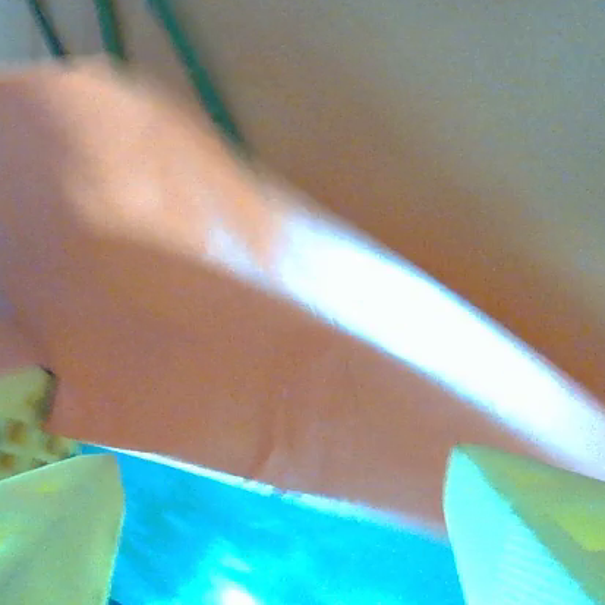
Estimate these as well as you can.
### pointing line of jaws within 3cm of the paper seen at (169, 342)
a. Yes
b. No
b.

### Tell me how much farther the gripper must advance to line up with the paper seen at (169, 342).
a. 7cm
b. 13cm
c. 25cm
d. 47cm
b.

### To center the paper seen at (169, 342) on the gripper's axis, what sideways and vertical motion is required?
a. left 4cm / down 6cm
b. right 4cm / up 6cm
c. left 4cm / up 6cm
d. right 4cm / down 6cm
a.

